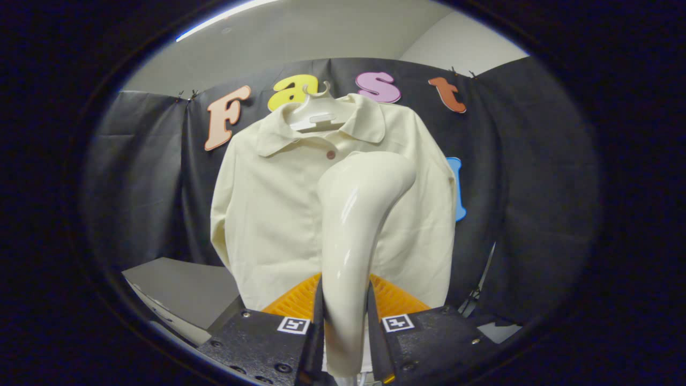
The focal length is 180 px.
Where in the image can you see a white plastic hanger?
(317, 119)

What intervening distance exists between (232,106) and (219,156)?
0.868 ft

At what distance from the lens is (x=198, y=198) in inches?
22.53

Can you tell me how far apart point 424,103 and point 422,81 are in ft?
0.57

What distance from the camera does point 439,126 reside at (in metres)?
0.60

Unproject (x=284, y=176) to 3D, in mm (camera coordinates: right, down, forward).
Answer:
(-98, -42, 259)

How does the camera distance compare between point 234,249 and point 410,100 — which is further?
point 410,100

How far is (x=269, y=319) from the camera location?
61 millimetres

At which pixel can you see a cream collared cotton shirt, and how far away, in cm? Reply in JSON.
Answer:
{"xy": [278, 214], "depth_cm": 25.6}

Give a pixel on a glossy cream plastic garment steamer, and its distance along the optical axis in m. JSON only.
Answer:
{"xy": [357, 225], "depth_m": 0.118}

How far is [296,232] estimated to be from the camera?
10.10 inches

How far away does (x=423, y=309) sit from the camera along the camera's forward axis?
78 mm

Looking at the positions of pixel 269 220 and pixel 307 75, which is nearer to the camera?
pixel 269 220

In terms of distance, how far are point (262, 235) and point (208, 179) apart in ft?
1.92

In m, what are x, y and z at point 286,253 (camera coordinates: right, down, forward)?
(-0.094, 0.097, 0.252)

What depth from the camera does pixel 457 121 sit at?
0.60 m

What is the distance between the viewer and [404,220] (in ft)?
0.88

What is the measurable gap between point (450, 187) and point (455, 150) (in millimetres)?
471

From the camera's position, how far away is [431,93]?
594mm

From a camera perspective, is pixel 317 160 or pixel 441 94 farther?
pixel 441 94
